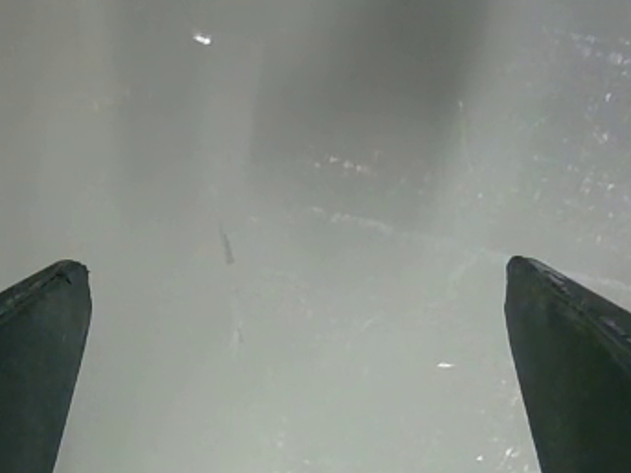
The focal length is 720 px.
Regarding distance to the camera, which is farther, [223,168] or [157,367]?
[157,367]

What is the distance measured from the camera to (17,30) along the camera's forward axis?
184 mm

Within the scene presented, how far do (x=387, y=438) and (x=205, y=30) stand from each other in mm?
144

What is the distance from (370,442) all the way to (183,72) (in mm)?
136

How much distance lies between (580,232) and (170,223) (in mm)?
114

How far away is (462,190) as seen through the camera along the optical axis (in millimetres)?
191

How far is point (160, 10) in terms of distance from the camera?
17.6 cm

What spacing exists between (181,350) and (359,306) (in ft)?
0.203

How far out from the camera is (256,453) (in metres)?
0.254

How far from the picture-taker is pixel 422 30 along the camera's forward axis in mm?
170

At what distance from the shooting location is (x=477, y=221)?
0.640ft

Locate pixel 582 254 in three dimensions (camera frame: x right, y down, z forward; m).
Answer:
(0.072, 0.005, 0.196)

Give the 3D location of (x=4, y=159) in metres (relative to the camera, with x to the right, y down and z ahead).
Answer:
(-0.091, -0.023, 0.206)

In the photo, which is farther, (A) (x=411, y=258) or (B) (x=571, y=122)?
(A) (x=411, y=258)

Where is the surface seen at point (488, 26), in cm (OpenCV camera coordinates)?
(4.1, -5.0, 16.8)

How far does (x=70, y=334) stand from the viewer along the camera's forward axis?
138 mm

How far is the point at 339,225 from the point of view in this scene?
20.2 cm

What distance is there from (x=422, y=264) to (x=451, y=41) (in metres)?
0.064

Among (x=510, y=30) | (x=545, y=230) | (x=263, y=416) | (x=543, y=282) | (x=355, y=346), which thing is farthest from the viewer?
(x=263, y=416)

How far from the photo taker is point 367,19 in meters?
0.171

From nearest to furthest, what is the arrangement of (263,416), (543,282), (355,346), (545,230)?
(543,282)
(545,230)
(355,346)
(263,416)

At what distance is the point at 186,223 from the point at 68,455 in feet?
0.388

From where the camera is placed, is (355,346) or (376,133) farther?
(355,346)
